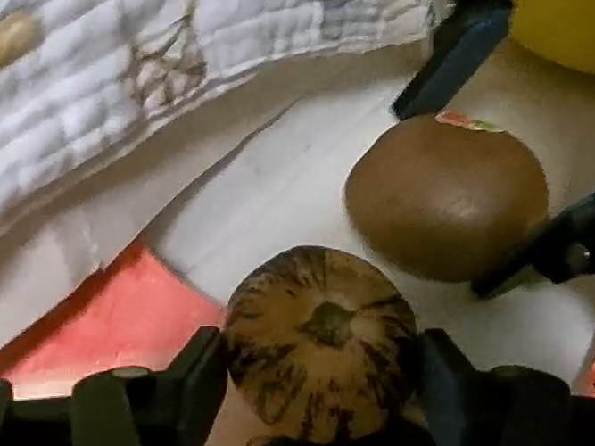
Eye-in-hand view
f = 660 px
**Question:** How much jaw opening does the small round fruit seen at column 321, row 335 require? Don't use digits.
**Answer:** Four centimetres.

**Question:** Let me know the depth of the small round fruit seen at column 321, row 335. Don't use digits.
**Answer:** Fifteen centimetres.

